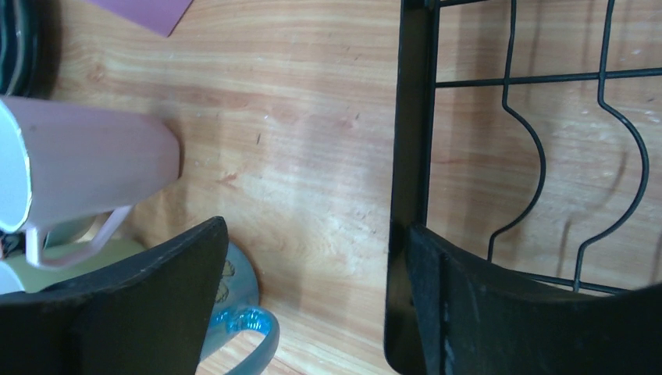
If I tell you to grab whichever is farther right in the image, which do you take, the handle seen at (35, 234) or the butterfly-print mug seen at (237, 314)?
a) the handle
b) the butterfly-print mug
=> b
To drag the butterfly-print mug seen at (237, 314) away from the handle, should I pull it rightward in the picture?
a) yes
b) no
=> a
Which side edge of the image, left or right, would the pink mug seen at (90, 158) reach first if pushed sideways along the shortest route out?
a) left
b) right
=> a
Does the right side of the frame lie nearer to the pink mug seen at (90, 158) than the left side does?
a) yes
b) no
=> b
